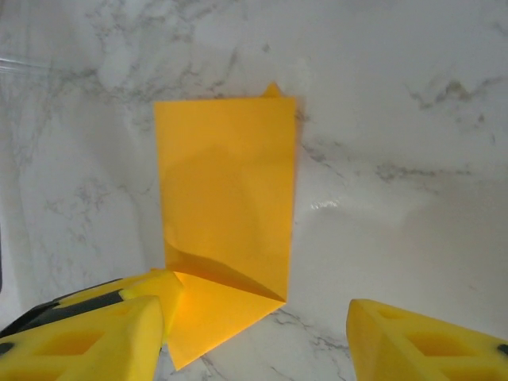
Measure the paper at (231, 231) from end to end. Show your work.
Actual span: about 13.2 cm
Endpoints: (224, 99), (237, 333)
Span in the image = sqrt((237 - 224)^2 + (333 - 99)^2) = 234 px
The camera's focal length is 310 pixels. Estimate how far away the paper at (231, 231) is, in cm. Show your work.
Depth = focal length * actual span / span in the image = 310 * 13.2 / 234 = 17.5 cm
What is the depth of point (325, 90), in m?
0.130
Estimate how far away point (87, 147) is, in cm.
31.3
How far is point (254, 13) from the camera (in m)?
0.151
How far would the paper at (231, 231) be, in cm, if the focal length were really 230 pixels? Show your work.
Depth = focal length * actual span / span in the image = 230 * 13.2 / 234 = 13.0 cm
